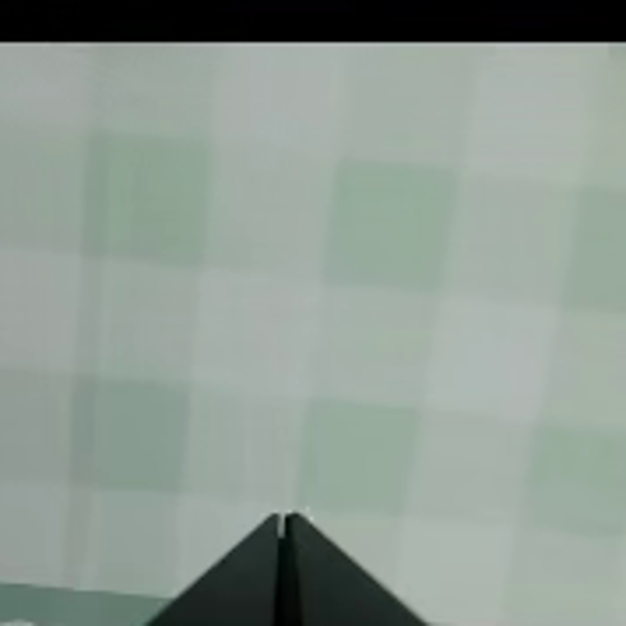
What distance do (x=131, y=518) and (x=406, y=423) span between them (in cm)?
10.7

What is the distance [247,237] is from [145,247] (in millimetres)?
35

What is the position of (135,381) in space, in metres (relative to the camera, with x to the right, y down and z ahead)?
(-0.063, 0.024, 0.284)

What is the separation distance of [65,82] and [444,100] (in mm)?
123

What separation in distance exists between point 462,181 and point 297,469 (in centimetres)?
11.7

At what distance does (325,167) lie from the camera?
275 mm

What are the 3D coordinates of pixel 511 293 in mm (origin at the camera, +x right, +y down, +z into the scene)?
(69, -7, 288)

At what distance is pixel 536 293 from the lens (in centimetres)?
28.8

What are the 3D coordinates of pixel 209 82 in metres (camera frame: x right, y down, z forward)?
(-0.034, -0.074, 0.267)

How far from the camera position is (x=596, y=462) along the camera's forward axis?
0.300 meters

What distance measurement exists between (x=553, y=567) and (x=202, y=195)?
0.626ft

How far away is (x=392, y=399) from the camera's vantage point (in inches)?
11.48

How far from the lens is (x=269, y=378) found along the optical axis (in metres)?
0.287

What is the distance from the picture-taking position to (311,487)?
0.968 ft

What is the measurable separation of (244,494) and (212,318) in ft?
0.220

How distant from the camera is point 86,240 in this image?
273mm

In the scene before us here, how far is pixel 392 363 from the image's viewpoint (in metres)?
0.289

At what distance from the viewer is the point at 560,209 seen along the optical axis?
28.3cm
